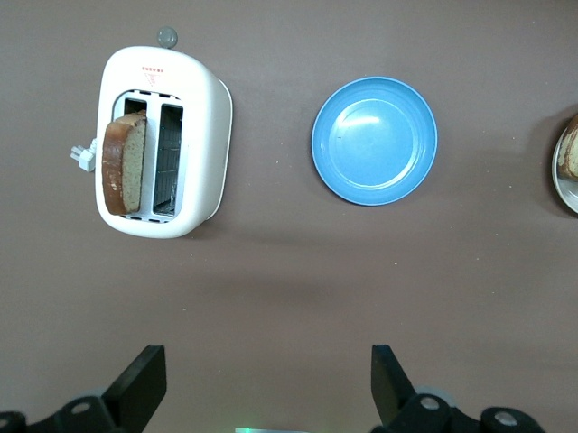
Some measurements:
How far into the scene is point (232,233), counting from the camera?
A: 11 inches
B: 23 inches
B
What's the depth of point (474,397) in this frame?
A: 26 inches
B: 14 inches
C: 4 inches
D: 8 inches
A
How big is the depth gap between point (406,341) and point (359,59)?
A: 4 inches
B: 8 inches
A
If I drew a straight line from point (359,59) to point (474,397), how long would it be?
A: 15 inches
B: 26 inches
B
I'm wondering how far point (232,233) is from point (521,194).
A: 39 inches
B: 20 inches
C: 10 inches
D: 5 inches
B
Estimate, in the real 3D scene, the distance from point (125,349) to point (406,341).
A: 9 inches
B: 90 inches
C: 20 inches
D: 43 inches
C
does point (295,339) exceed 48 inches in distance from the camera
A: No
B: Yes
A
